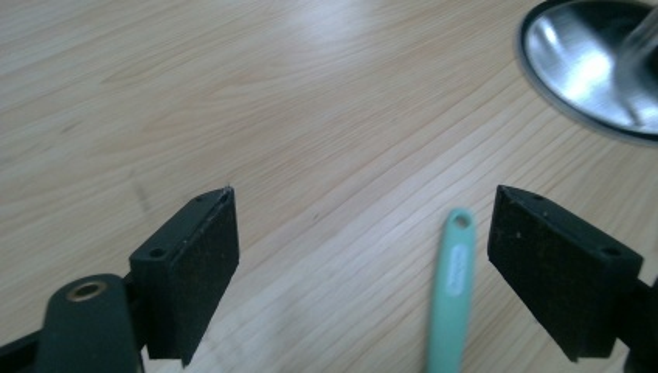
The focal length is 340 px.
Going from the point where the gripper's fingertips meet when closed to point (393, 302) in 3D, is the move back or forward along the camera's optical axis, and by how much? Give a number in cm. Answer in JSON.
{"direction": "forward", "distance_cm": 4.9}

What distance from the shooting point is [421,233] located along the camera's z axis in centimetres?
17.8

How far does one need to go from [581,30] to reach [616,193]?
5.39 inches

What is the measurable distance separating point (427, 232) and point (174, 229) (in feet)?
0.446

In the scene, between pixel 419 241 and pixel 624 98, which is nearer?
pixel 419 241

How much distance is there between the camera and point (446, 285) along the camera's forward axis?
163mm

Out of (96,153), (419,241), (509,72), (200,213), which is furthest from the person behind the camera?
(509,72)

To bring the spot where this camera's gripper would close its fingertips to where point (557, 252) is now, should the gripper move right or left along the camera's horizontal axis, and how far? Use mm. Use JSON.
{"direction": "right", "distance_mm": 41}

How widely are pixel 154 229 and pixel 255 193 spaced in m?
0.057

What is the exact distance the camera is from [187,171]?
7.76 inches

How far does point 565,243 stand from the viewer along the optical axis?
0.072 metres

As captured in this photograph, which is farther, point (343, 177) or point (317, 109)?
point (317, 109)

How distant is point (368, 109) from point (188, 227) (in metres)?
0.165

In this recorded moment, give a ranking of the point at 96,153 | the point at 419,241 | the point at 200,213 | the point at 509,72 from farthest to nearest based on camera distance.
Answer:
the point at 509,72 > the point at 96,153 > the point at 419,241 > the point at 200,213

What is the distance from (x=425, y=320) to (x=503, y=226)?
84 millimetres

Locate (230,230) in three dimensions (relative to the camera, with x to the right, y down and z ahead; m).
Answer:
(-0.027, 0.012, 0.093)

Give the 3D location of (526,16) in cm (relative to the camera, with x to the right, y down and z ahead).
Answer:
(15.2, -13.1, 25.7)

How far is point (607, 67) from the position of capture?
0.232 m

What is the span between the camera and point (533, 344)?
153mm

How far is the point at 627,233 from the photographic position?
0.585 ft

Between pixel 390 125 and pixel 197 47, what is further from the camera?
pixel 197 47

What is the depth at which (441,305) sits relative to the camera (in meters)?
0.159

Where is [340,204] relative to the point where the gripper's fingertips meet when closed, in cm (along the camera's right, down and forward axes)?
(-0.3, 0.2, 7.3)

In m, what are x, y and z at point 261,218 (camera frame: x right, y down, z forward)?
(-0.037, 0.017, 0.183)

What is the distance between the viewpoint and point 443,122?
0.214 meters

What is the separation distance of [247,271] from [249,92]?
120 millimetres

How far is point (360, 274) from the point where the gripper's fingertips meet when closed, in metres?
0.066
